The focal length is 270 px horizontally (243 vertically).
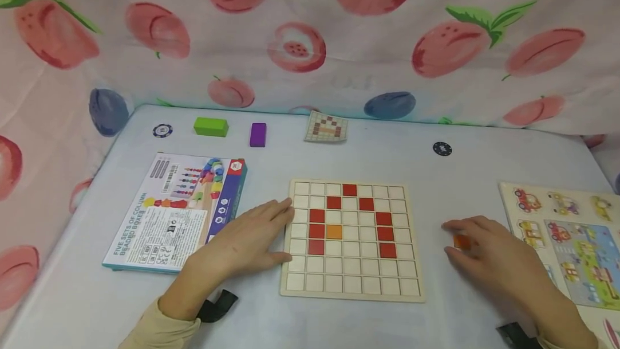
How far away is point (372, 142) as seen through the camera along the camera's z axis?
1.899 feet

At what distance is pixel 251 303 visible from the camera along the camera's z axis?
1.359 ft

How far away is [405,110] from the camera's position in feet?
1.896

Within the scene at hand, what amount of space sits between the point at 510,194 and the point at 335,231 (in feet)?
1.122

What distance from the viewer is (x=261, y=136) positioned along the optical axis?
0.573 metres

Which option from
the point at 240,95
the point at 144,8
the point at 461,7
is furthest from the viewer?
the point at 240,95

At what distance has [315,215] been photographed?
1.603 ft

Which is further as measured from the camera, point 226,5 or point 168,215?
point 168,215

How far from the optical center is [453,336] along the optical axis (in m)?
0.403

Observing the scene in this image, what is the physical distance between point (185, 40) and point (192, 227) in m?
0.334

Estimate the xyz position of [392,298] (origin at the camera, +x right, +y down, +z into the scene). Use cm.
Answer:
(12.7, 20.9, 42.6)

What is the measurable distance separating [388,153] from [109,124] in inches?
22.25

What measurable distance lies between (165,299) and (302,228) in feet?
0.734

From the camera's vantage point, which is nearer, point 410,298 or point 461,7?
point 461,7

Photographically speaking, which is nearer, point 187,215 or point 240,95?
point 187,215

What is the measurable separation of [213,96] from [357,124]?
0.315m

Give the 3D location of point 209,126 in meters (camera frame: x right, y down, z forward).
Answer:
(-0.205, -0.109, 0.556)

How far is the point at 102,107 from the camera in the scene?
0.518 metres

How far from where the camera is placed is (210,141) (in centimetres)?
56.7

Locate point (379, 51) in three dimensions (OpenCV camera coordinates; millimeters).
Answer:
(113, -220, 440)

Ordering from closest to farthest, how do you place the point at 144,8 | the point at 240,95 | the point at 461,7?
the point at 461,7 < the point at 144,8 < the point at 240,95

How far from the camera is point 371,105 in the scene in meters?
0.568

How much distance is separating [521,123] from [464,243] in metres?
0.341
